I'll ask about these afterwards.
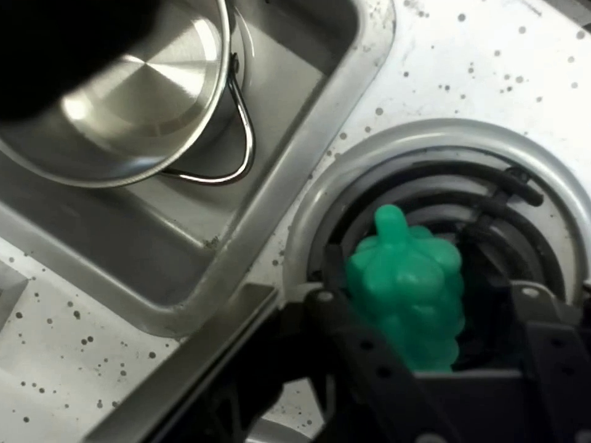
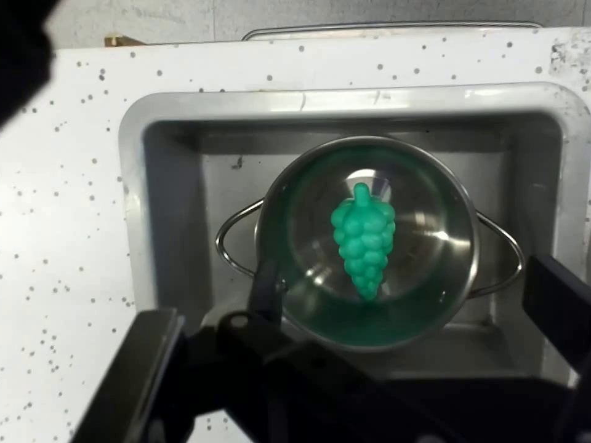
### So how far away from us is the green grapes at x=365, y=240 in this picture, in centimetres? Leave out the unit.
25.3

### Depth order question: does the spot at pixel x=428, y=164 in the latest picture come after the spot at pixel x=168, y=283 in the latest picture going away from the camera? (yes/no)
No

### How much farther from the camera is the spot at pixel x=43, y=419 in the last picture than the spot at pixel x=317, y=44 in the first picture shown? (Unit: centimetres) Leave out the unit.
8.0

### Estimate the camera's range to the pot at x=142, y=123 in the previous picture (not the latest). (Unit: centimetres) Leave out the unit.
25.5

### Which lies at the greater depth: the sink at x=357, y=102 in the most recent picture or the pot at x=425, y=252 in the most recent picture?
pot

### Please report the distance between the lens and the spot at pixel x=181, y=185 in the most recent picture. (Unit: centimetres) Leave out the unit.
29.4

